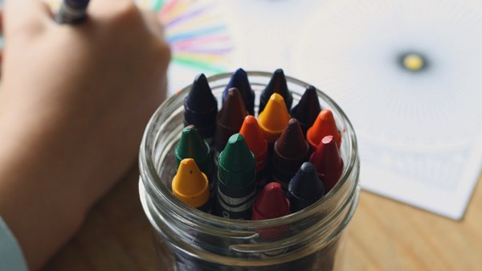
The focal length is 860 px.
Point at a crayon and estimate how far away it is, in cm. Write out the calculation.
Location: (235, 179)
Edge pixels: (234, 219), (237, 133)
Size in pixels = √((237 - 234)² + (219 - 133)²) = 86 px
Actual size ≈ 2.3 cm
Depth = focal length × actual size / size in pixels = 860 × 2.3 / 86 = 23.0 cm
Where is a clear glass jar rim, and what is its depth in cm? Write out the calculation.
Location: (222, 222)
Edge pixels: (140, 170), (356, 166)
Size in pixels = √((356 - 140)² + (170 - 166)²) = 216 px
Actual size ≈ 6.0 cm
Depth = focal length × actual size / size in pixels = 860 × 6.0 / 216 = 23.9 cm
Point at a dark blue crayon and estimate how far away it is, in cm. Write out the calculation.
Location: (202, 108)
Edge pixels: (198, 75), (210, 145)
Size in pixels = √((210 - 198)² + (145 - 75)²) = 71 px
Actual size ≈ 2.1 cm
Depth = focal length × actual size / size in pixels = 860 × 2.1 / 71 = 25.4 cm
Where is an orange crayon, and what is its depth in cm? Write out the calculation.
Location: (256, 147)
Edge pixels: (249, 115), (263, 186)
Size in pixels = √((263 - 249)² + (186 - 115)²) = 72 px
Actual size ≈ 2.0 cm
Depth = focal length × actual size / size in pixels = 860 × 2.0 / 72 = 23.9 cm
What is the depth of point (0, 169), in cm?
29.8
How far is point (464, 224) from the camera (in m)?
0.312
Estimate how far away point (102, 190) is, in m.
0.320
